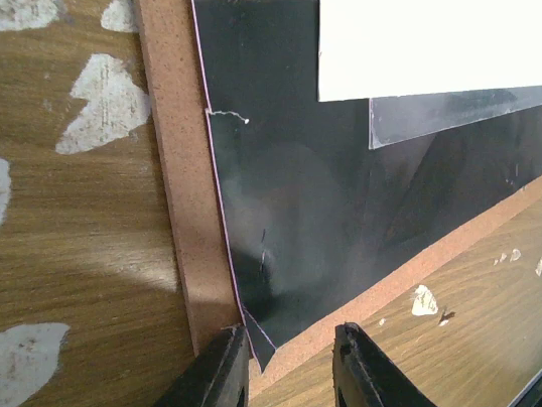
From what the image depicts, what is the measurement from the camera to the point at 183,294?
88 millimetres

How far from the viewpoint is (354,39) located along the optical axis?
0.326 feet

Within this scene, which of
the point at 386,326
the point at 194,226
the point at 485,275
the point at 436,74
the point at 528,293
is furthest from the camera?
the point at 528,293

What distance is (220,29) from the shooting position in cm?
7.6

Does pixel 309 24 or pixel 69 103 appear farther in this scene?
pixel 309 24

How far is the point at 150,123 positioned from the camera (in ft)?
0.247

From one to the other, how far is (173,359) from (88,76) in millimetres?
61

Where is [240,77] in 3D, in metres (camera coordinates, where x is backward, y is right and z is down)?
(-0.081, -0.006, -0.026)

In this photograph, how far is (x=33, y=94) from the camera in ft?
0.205

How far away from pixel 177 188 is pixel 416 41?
86 millimetres

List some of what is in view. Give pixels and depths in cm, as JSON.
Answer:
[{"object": "brown backing board", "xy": [174, 164], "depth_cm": 7.8}]

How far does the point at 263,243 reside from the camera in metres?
0.095

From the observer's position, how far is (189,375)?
0.228ft

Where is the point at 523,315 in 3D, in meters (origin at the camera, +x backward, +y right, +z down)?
(-0.279, 0.186, 0.083)

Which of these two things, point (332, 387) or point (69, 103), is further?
point (332, 387)

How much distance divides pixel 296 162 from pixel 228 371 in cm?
4.9

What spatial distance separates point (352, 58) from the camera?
0.100 m

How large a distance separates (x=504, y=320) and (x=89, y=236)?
268 millimetres
